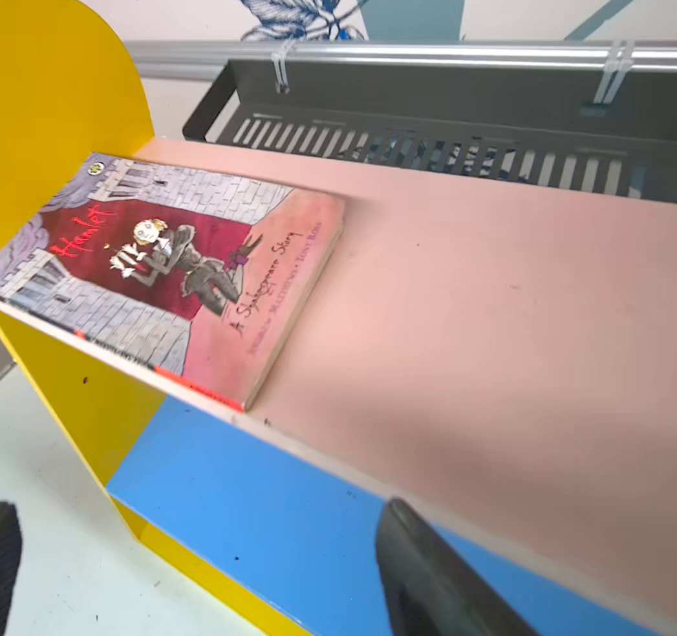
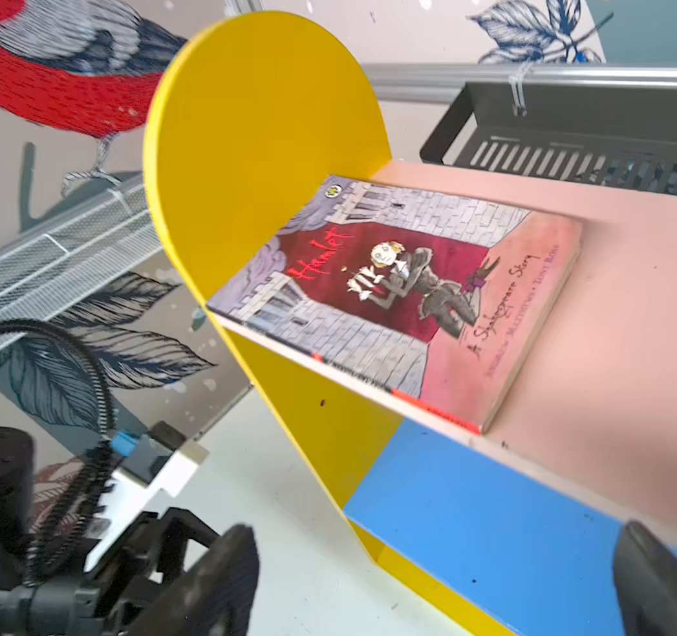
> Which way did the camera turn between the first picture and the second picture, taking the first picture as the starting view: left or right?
Left.
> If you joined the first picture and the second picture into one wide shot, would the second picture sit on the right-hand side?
No.
